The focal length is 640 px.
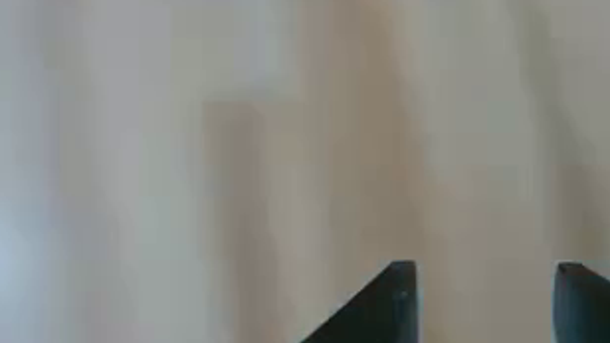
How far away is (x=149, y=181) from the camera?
27.3cm

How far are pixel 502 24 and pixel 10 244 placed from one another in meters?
0.221

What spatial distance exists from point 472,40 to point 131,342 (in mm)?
178

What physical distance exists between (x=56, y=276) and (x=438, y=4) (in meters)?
0.190

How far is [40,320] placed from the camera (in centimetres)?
28.8

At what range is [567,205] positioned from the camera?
0.694ft

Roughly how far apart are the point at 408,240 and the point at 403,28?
0.078 m

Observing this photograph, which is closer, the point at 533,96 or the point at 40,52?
the point at 533,96

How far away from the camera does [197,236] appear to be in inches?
10.38

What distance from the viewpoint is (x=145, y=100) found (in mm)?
275

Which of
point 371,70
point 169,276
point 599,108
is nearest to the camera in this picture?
point 599,108

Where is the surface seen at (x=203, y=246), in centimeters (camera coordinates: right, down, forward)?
(-3.8, 2.9, 26.3)

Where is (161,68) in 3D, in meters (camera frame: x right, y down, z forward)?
(-0.055, -0.041, 0.273)

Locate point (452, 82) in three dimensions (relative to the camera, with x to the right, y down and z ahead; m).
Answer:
(0.054, -0.033, 0.229)

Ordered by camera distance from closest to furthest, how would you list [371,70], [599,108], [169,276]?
[599,108] → [371,70] → [169,276]

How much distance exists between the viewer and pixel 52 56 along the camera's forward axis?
0.958ft

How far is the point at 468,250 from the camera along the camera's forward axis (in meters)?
0.224

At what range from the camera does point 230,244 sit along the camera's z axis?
25.8 centimetres

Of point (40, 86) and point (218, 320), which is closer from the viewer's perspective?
point (218, 320)

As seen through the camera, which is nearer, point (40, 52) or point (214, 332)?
point (214, 332)

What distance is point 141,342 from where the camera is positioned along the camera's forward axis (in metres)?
0.271

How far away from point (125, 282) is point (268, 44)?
11.1 cm
